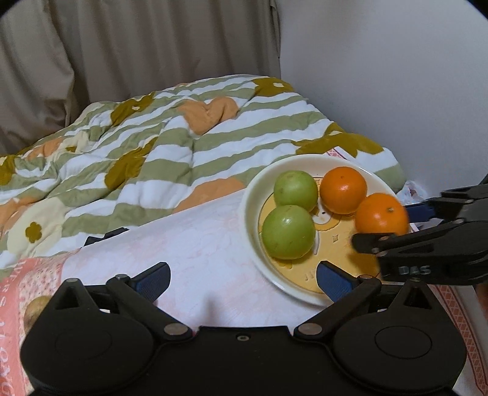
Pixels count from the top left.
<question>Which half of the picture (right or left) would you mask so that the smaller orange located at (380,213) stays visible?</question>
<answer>Left.</answer>
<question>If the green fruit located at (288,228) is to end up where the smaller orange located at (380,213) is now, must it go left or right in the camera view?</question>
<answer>Right.</answer>
